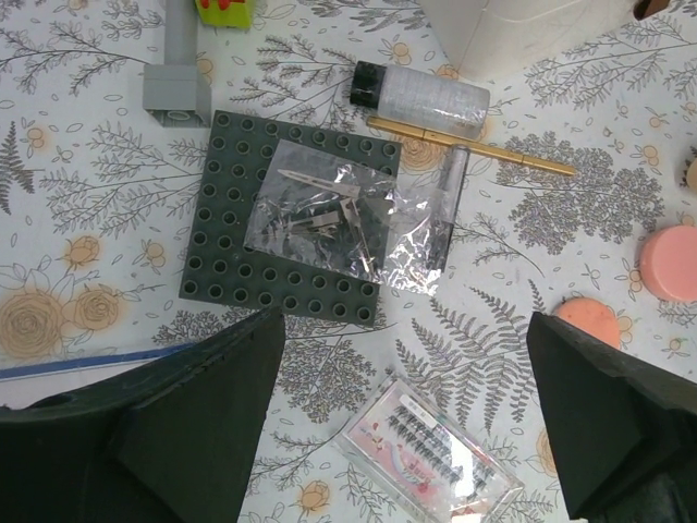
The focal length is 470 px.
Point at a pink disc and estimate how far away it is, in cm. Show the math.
Pixel: (679, 258)
Edge pixels: (680, 226), (680, 301)
Size in the image = 301 - 226 = 75 px
Physical size ≈ 5.4 cm
Depth = focal length * physical size / size in the image = 470 * 5.4 / 75 = 33.8 cm
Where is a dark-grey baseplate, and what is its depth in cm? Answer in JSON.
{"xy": [236, 277], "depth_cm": 30.1}
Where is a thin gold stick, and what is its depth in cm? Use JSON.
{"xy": [378, 122], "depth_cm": 32.8}
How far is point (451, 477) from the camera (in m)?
0.317
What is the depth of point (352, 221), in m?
0.303
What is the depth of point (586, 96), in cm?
35.2
